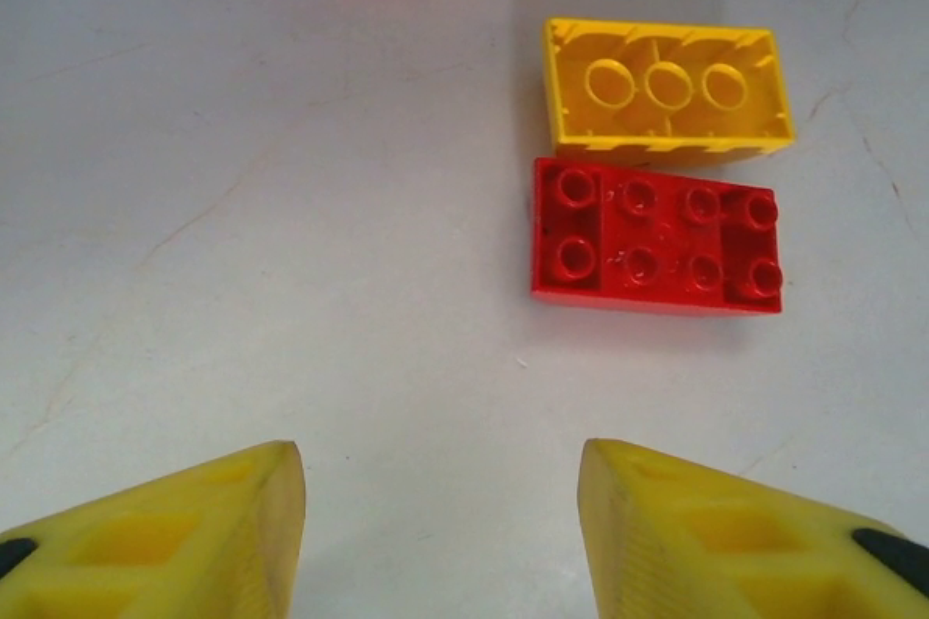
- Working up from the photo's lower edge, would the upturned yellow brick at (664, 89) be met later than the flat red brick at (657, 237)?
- Yes.
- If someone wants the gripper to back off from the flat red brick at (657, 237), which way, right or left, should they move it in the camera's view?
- Left.
